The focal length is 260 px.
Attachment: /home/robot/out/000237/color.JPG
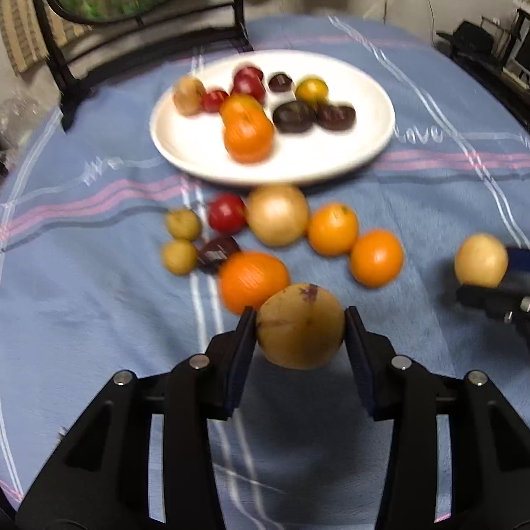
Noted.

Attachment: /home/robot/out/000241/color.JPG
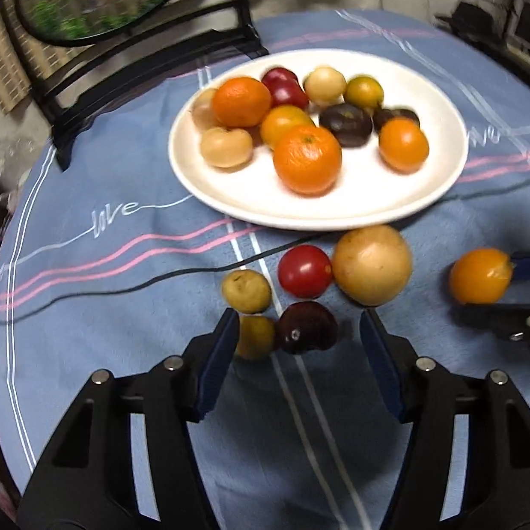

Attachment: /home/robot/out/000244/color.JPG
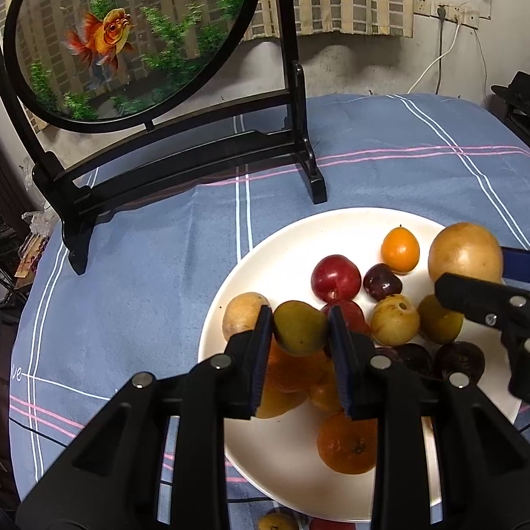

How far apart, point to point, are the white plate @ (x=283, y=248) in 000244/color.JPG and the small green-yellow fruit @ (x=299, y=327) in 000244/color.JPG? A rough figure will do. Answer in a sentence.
The distance of the white plate @ (x=283, y=248) in 000244/color.JPG from the small green-yellow fruit @ (x=299, y=327) in 000244/color.JPG is about 12 centimetres.
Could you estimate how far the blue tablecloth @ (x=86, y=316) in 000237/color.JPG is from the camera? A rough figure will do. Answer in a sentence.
The distance between the lens and the blue tablecloth @ (x=86, y=316) in 000237/color.JPG is 16 centimetres.
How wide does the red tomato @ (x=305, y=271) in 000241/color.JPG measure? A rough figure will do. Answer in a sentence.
The true width of the red tomato @ (x=305, y=271) in 000241/color.JPG is 3 centimetres.
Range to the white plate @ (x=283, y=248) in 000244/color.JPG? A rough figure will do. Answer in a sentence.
The depth of the white plate @ (x=283, y=248) in 000244/color.JPG is 23 centimetres.
